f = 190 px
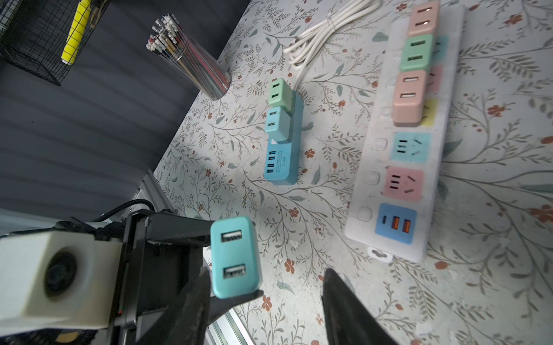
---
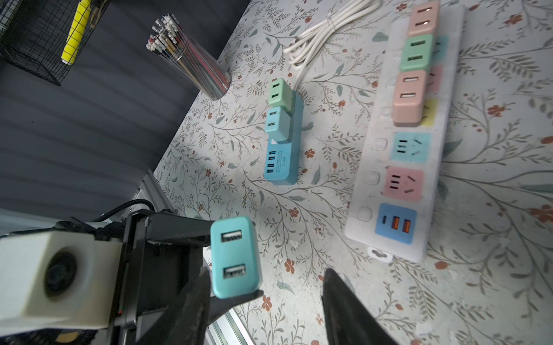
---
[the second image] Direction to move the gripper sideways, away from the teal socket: left.
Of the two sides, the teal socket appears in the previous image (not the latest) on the right.
